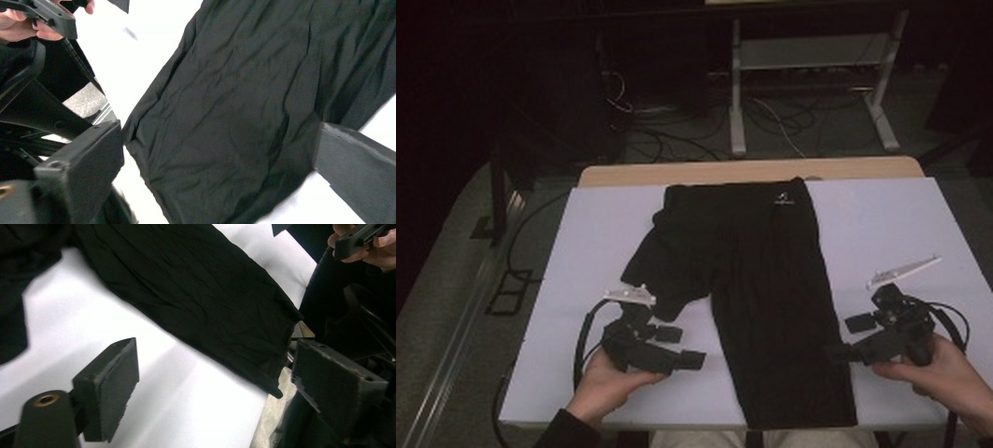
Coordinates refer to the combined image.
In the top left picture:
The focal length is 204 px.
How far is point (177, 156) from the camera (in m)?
0.194
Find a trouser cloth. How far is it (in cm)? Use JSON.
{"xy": [243, 107], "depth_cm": 17.9}
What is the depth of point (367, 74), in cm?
14.4
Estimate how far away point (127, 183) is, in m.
0.218
